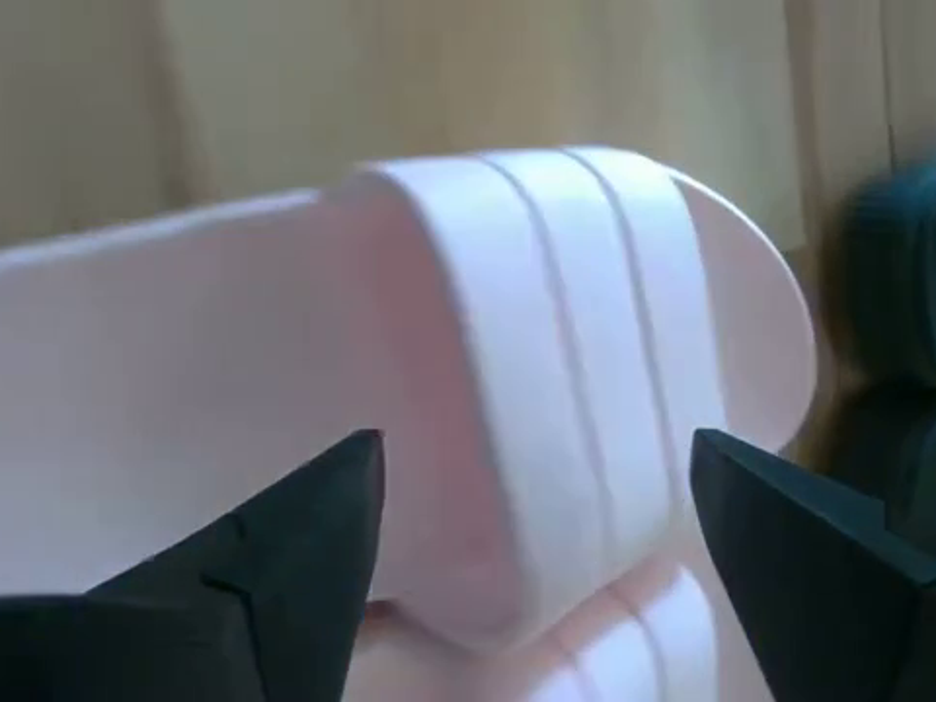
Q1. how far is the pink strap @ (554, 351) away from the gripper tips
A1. Measured at the fingertips, my distance to the pink strap @ (554, 351) is 2.7 centimeters.

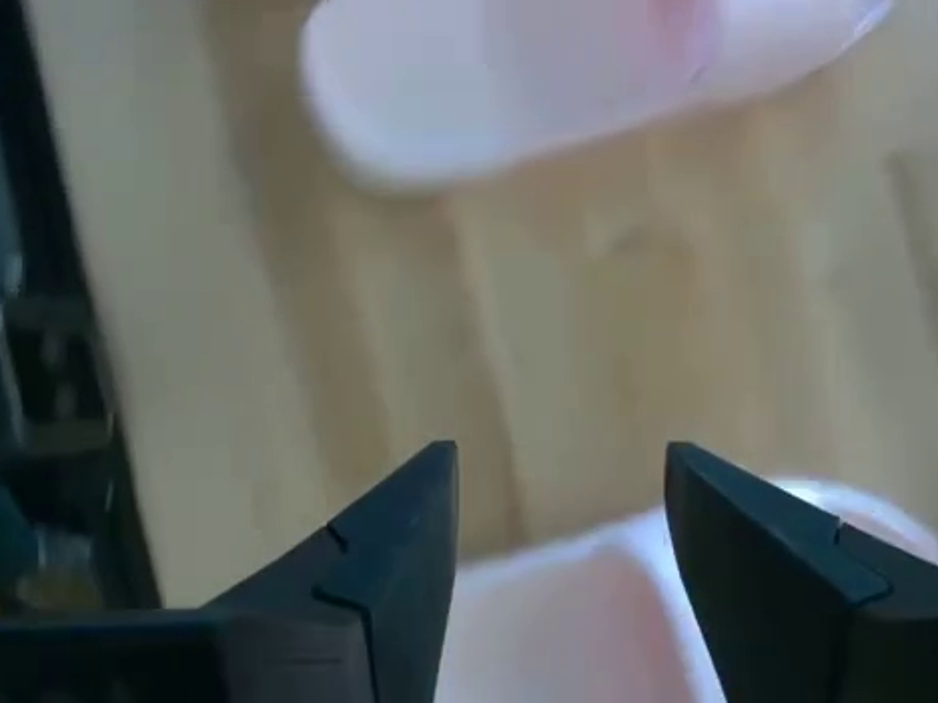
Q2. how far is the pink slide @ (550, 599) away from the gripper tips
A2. Measured at the fingertips, my distance to the pink slide @ (550, 599) is 15.4 centimeters.

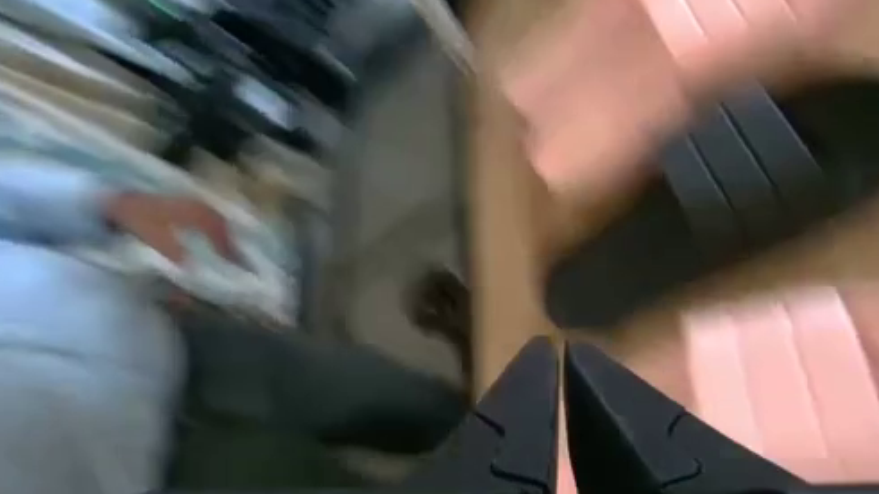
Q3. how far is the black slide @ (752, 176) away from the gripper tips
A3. Measured at the fingertips, my distance to the black slide @ (752, 176) is 27.9 centimeters.

